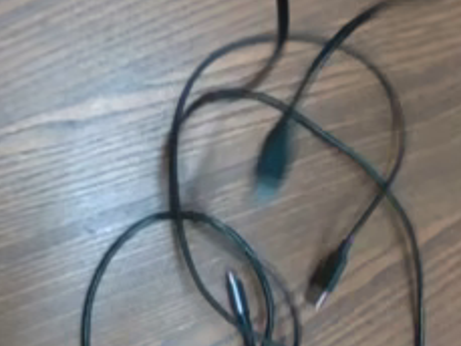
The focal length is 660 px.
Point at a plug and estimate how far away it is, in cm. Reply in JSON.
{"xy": [329, 270], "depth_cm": 45.6}
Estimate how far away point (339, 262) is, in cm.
45.7
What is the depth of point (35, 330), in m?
0.41
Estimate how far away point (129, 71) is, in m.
0.44
